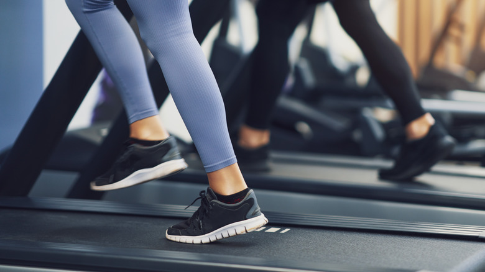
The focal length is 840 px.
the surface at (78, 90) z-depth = 277 centimetres
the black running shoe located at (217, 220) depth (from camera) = 211 centimetres
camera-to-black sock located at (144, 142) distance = 227 centimetres
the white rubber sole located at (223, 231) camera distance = 212 centimetres
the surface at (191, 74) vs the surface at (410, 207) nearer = The surface at (191, 74)
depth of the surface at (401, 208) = 291 centimetres
